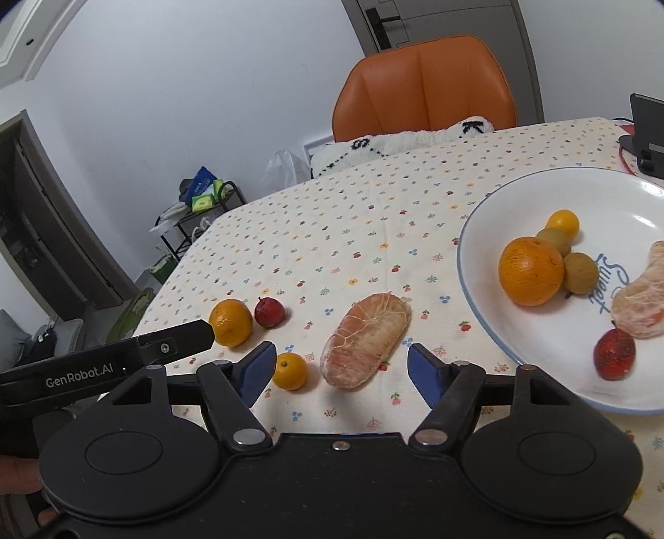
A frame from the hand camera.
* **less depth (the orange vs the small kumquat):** the small kumquat
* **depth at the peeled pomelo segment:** 185 millimetres
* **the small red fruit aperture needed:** 25 millimetres
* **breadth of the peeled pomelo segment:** 37 millimetres
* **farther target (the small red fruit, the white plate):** the small red fruit
